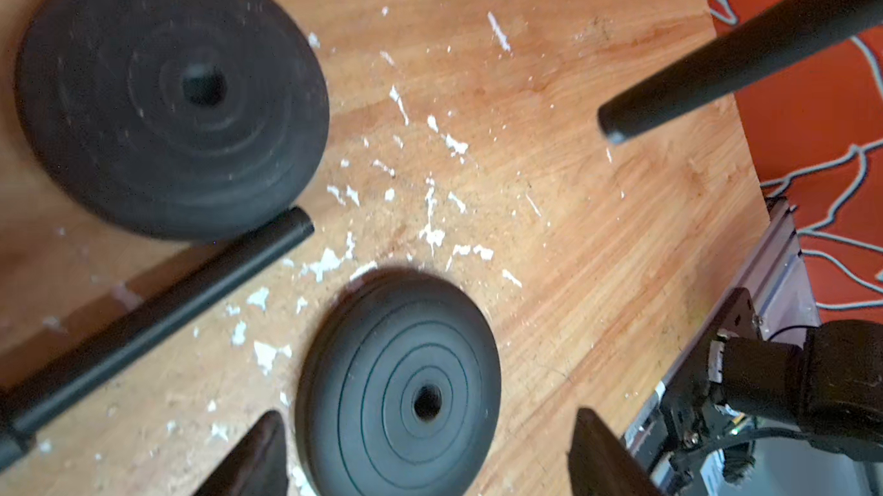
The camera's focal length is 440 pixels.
Quick sanity check: is the held pole @ (x=807, y=17) closer than 6cm to the end effector tips? -> no
